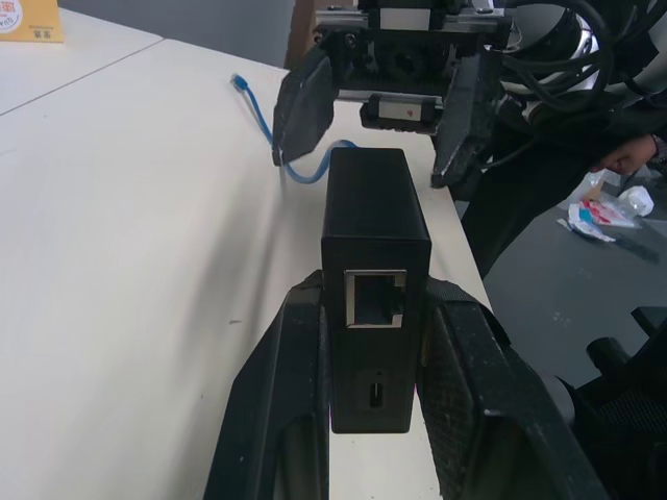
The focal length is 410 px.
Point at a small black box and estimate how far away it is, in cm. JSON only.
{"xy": [375, 282], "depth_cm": 7.9}
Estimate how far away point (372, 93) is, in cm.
17.8
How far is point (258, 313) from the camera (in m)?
0.22
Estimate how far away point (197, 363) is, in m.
0.19
